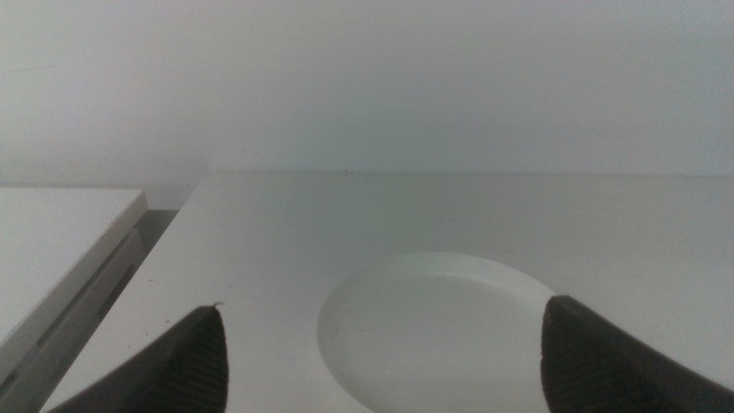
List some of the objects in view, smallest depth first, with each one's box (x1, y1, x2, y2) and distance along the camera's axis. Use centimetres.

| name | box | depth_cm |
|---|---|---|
| white plate | [318, 252, 554, 413] | 38.1 |
| white drawer unit | [0, 188, 147, 412] | 46.9 |
| white drawer unit | [44, 172, 734, 413] | 47.7 |

